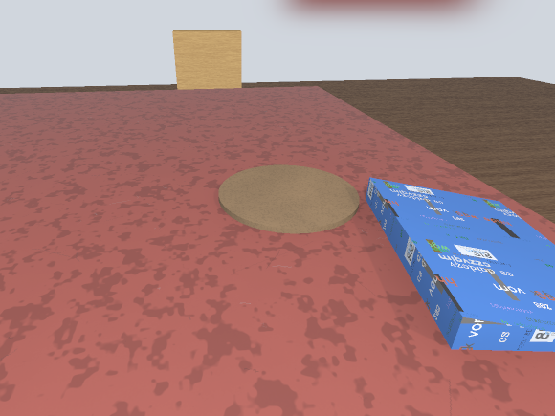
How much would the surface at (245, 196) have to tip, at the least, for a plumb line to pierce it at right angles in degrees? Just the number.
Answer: 0
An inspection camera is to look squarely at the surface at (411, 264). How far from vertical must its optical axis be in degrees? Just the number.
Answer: 90
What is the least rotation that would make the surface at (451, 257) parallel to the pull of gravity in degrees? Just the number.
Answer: 80
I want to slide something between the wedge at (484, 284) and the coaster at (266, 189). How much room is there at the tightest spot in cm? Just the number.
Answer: 0.6
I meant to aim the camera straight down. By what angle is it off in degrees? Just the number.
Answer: 61
